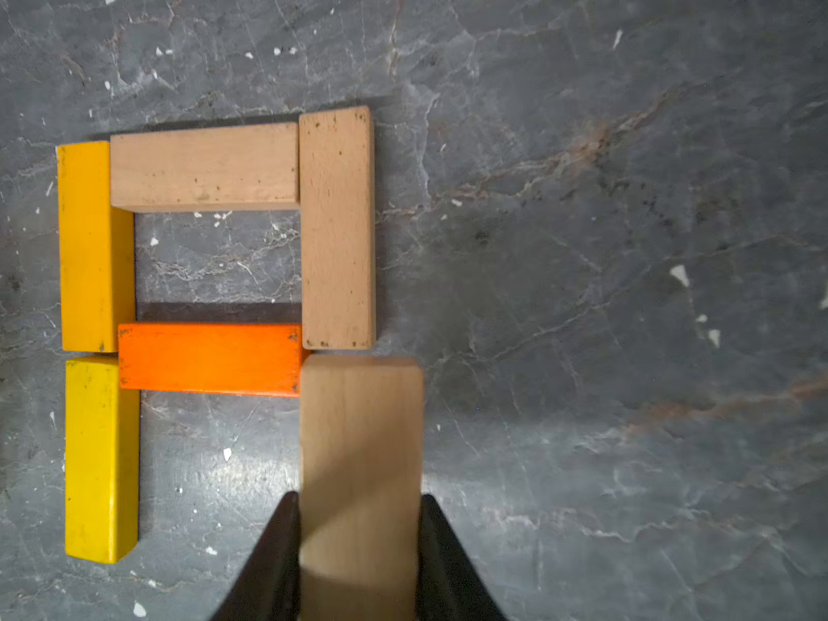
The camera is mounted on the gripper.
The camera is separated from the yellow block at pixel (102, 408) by 16.4cm.
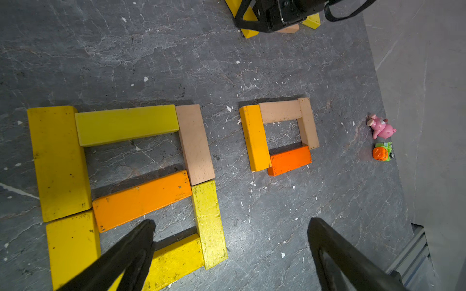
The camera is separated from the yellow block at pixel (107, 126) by 15.8cm.
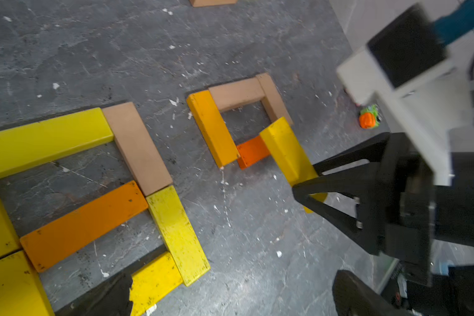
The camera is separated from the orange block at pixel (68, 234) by 16.7cm.
